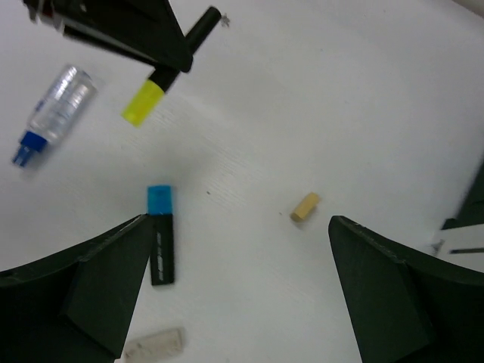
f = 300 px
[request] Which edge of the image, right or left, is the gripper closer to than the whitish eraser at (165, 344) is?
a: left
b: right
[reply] b
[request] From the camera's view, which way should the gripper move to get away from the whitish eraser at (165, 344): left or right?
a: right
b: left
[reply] a
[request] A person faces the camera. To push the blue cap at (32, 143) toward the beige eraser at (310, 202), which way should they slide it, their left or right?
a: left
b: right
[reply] a
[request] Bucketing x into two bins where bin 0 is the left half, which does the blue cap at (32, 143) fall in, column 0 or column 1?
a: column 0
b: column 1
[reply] a
